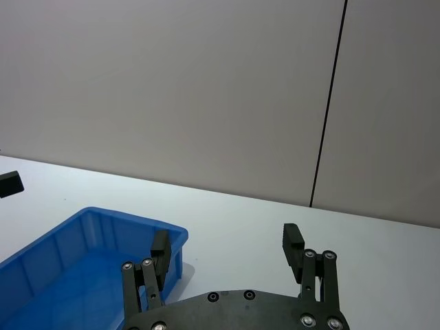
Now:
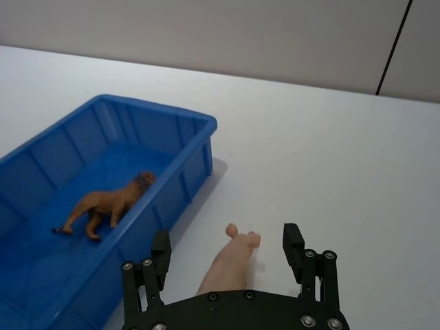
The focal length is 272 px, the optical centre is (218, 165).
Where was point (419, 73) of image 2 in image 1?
[336, 192]
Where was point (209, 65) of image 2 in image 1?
[177, 179]
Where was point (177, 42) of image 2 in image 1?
[151, 161]
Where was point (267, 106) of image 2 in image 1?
[226, 215]
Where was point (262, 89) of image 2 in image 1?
[222, 201]
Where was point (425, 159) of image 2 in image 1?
[348, 260]
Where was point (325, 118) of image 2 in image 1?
[273, 226]
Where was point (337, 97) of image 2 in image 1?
[281, 208]
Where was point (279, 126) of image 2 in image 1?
[236, 233]
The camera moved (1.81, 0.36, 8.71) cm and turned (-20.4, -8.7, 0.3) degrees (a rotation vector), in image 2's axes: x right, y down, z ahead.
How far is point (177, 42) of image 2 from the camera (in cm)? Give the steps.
Match in image 1: (151, 161)
Lens distortion: small
Corrected for the turn = (151, 161) rotated by (20.4, 8.7, -0.3) degrees = (190, 61)
Disparity in y = 61 - 42 = 19 px
Pixels from centre = 61 - 165 = -104 px
Depth = (focal length * move down - pixels from centre * move ahead) / disparity = (272 * 0.36 - (-104) * 8.71) / 19 = (97.92 - (-905.84)) / 19 = 1003.76 / 19 = 52.8 cm
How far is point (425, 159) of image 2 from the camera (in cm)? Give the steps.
Match in image 1: (348, 260)
Lens distortion: small
Corrected for the turn = (348, 260) rotated by (20.4, 8.7, -0.3) degrees = (394, 162)
Disparity in x = 394 - 425 = -31 px
Pixels from centre = 394 - 218 = 176 px
Depth = (focal length * move right - pixels from centre * move ahead) / disparity = (272 * 1.81 - 176 * 8.71) / (-31) = (492.32 - 1532.96) / (-31) = -1040.64 / (-31) = 33.6 cm
